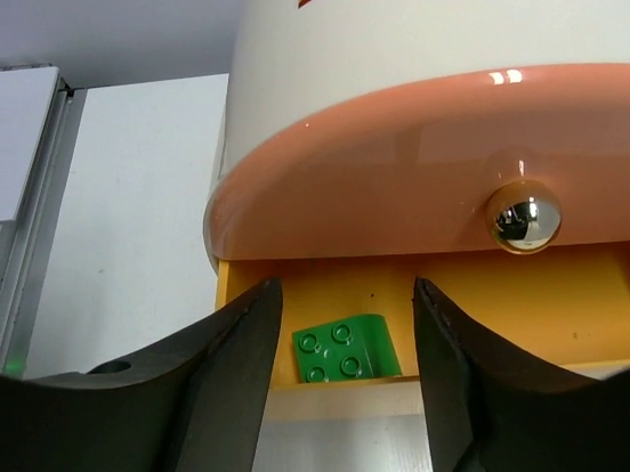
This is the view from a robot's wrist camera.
(1) To set a block down between the green lego at column 346, row 349 and the brass knob in the image, which side of the brass knob should it go on, left or right?
Solution: left
(2) Is it false that the brass knob is closer to the camera than the green lego at column 346, row 349?
Solution: no
(3) If the photo were mistakenly rotated 180 degrees and then flipped top-to-bottom, which side of centre would the brass knob be on, left or right?
Solution: left
(4) If the green lego at column 346, row 349 and the brass knob swapped places, would the green lego at column 346, row 349 end up closer to the camera than it is now?
Solution: yes
(5) A scanner reads this picture one horizontal line at a time, beginning with the top line. Which of the green lego at column 346, row 349 or the brass knob does it reach first?
Solution: the brass knob
